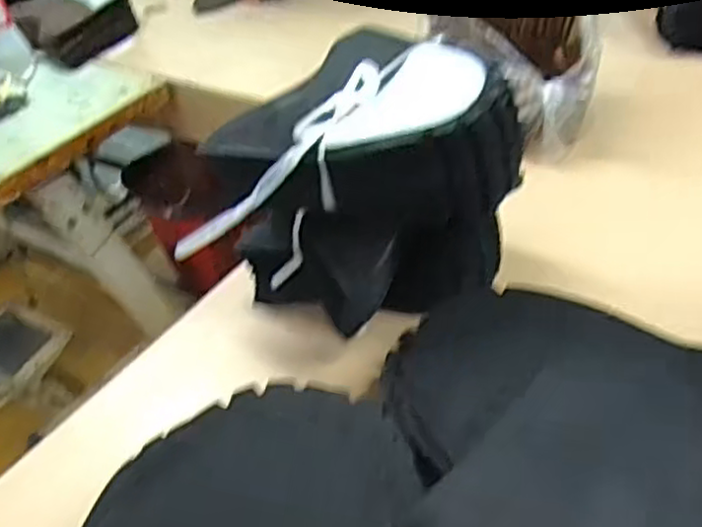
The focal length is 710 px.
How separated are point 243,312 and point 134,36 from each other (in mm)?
918

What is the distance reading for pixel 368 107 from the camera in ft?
2.003

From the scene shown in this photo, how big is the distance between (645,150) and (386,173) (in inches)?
17.62

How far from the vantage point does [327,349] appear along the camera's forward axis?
0.688 metres

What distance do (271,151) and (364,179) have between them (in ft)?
0.273

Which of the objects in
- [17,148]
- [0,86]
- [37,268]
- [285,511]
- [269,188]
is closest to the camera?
[285,511]

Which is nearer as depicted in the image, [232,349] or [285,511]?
[285,511]

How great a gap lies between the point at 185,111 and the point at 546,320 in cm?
89.6

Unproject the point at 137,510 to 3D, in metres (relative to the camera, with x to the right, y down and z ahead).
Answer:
(-0.151, 0.175, 0.509)

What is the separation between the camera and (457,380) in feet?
1.877

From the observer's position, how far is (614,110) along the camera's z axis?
1.015 metres

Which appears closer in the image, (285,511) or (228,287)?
(285,511)

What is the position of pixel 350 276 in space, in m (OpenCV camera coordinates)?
(0.000, 0.012, 0.632)

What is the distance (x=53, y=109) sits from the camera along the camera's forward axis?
3.979 ft

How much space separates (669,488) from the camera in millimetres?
507

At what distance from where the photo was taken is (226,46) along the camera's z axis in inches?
55.77

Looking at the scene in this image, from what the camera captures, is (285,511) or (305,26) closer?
(285,511)

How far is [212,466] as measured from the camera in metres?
0.524

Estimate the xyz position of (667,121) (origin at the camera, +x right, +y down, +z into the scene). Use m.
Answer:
(0.433, -0.193, 0.969)

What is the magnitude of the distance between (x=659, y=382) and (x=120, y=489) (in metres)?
0.426

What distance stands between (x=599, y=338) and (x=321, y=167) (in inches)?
11.01

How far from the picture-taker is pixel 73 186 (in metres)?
1.299

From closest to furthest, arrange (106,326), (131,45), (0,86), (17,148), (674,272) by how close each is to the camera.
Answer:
(674,272), (17,148), (0,86), (131,45), (106,326)
